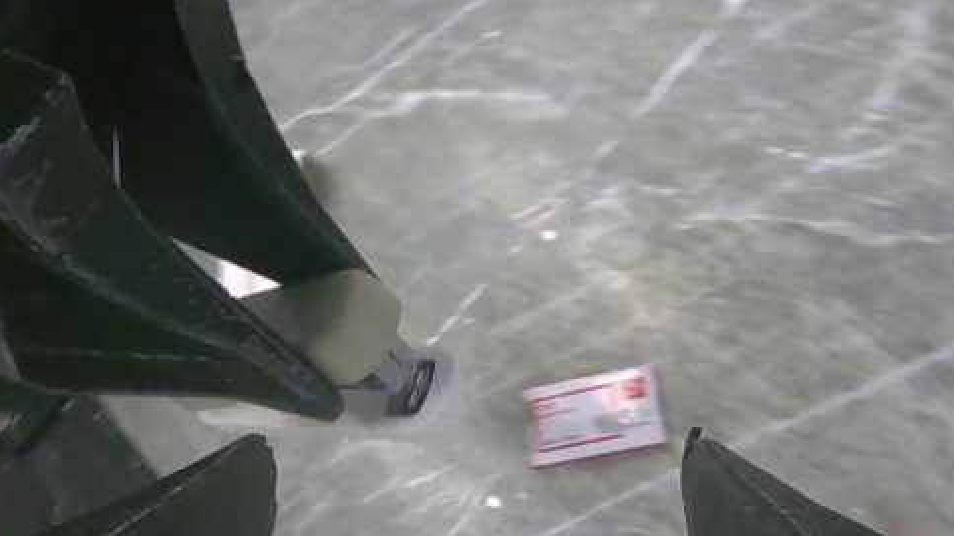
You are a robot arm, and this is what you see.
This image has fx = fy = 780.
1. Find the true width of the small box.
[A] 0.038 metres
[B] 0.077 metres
A
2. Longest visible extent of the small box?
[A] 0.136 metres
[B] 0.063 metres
B
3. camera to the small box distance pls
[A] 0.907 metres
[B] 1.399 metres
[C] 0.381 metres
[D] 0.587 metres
C
